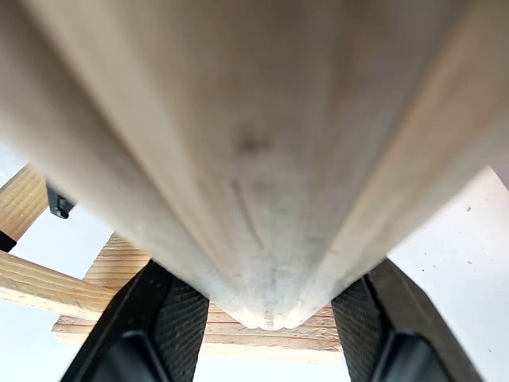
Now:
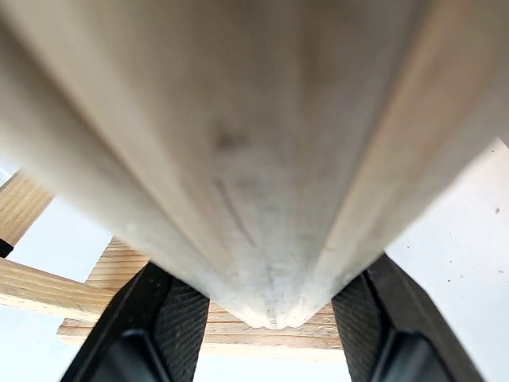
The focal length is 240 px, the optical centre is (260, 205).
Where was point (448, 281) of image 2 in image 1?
[422, 270]
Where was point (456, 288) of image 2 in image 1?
[429, 277]
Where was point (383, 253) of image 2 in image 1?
on the gripper
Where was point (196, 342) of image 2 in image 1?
on the gripper
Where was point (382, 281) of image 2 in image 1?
on the gripper
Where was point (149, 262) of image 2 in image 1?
on the gripper
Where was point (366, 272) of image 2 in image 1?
on the gripper
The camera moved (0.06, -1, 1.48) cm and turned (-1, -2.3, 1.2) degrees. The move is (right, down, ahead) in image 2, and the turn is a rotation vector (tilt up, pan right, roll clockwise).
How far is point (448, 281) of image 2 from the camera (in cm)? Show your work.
In image 1: (422, 270)
Lens distortion: small
Corrected for the turn = (422, 270) rotated by (1, 2.3, -1.2) degrees = (437, 264)
Disparity in y = 264 - 281 = -17 px
Pixels from centre = 264 - 205 = 59 px
Depth = (focal length * move down - pixels from centre * move ahead) / disparity = (240 * (-1) - 59 * 1.48) / (-17) = (-240 - 87.32) / (-17) = -327.32 / (-17) = 19.3 cm
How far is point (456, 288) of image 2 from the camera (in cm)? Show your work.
In image 1: (429, 277)
Lens distortion: small
Corrected for the turn = (429, 277) rotated by (1, 2.3, -1.2) degrees = (444, 271)
Disparity in y = 271 - 288 = -17 px
Pixels from centre = 271 - 205 = 66 px
Depth = (focal length * move down - pixels from centre * move ahead) / disparity = (240 * (-1) - 66 * 1.48) / (-17) = (-240 - 97.68) / (-17) = -337.68 / (-17) = 19.9 cm
